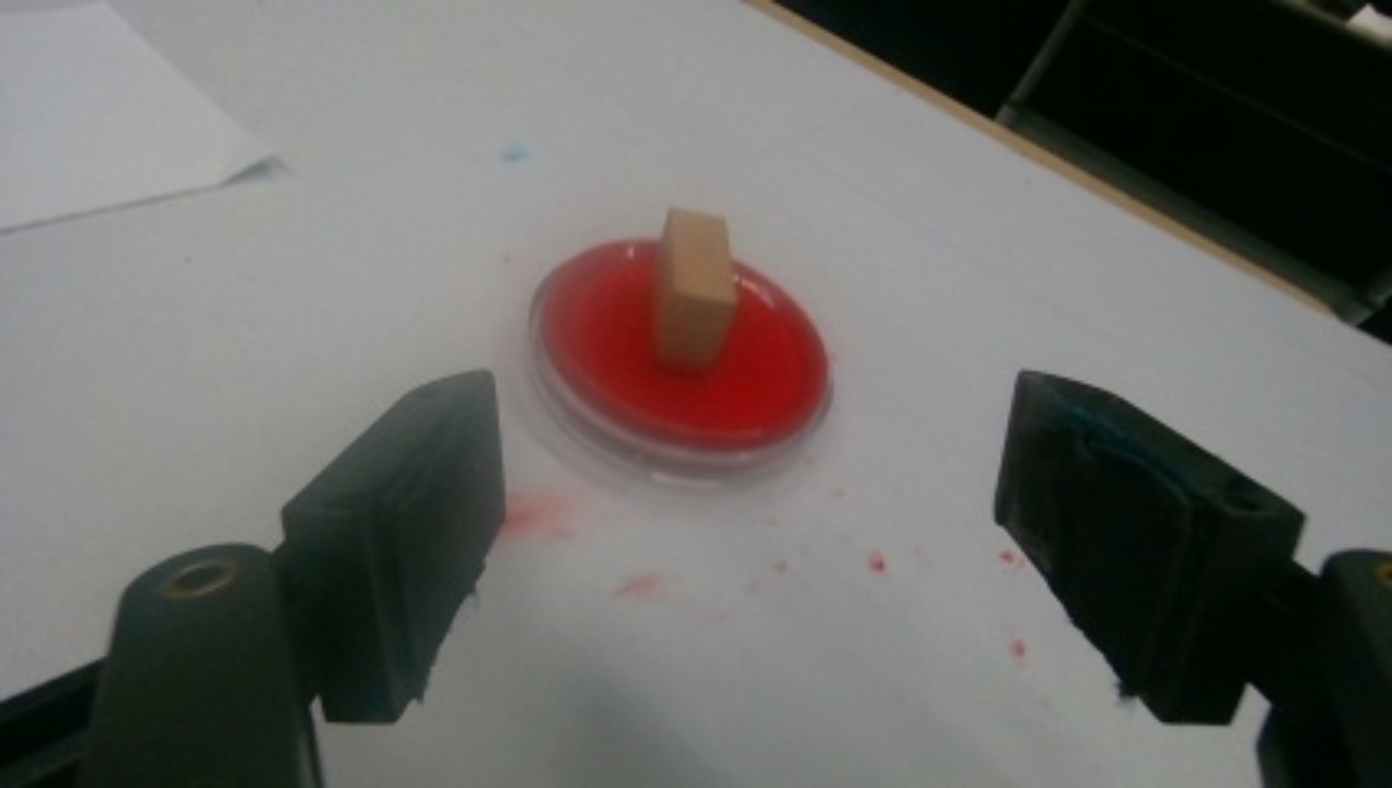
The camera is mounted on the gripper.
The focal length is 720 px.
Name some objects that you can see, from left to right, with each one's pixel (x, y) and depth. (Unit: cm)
white paper sheet: [93, 116]; 19.9 cm
red petri dish: [592, 326]; 17.6 cm
wooden block: [694, 313]; 16.0 cm

